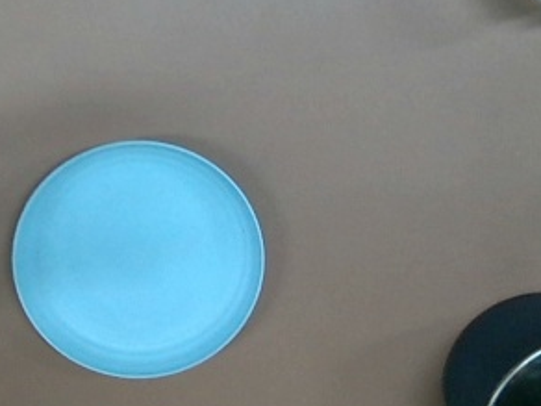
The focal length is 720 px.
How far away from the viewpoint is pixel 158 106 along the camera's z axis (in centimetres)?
55.8

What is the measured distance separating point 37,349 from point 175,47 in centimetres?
28.0

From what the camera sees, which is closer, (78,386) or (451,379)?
(78,386)

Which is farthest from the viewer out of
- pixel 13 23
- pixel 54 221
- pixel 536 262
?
pixel 536 262

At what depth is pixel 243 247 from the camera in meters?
0.60

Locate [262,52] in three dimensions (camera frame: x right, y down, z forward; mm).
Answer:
(-8, -116, 560)

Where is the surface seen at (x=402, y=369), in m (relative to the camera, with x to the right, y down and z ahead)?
(0.114, 0.147, 0.655)

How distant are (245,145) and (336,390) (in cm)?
23.6

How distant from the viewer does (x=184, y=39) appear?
0.55 metres

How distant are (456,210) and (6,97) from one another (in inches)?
14.85

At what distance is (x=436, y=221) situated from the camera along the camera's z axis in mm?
621

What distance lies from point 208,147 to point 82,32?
0.436 ft

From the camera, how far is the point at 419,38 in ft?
1.89

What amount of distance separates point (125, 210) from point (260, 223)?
112 millimetres

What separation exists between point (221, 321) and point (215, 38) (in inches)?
9.21

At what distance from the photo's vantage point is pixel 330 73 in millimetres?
574

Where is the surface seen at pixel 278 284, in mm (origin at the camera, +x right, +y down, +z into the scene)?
(5, 69, 615)

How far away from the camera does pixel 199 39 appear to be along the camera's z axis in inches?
21.63

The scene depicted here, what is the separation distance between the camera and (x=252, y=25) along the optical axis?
1.815 feet

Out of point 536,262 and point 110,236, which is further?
point 536,262

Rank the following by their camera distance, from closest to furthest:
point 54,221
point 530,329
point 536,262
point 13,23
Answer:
point 13,23
point 54,221
point 530,329
point 536,262

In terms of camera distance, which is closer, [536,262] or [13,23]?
[13,23]

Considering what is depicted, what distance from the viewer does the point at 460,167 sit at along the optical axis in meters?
0.61
